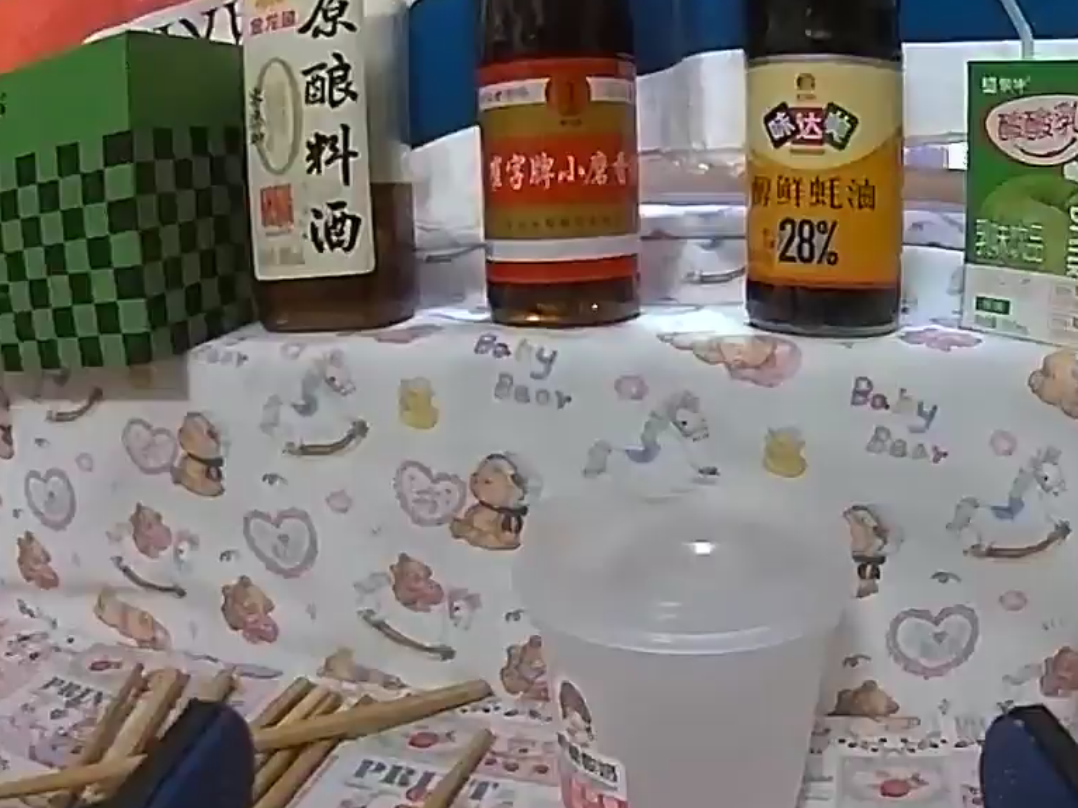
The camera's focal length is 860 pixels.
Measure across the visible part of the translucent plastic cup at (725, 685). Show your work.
Real size: about 7.4 cm
Opposite edges: (550, 685), (820, 685)
Apparent size = 820 - 550 = 270 px
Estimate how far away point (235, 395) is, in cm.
32.0
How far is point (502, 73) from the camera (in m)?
0.299
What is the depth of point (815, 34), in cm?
26.5
